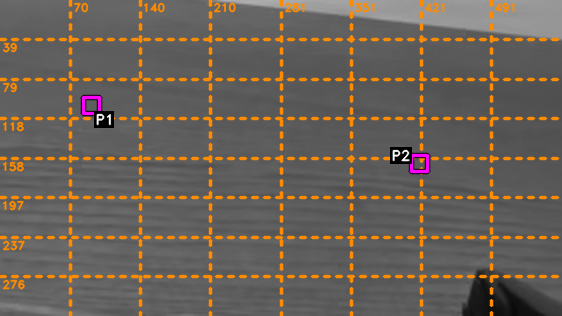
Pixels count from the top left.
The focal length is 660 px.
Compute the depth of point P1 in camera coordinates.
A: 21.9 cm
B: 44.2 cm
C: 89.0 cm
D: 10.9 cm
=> B
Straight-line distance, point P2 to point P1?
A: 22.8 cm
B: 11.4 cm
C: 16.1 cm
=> A
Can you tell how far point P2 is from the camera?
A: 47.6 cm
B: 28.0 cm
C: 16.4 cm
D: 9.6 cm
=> A
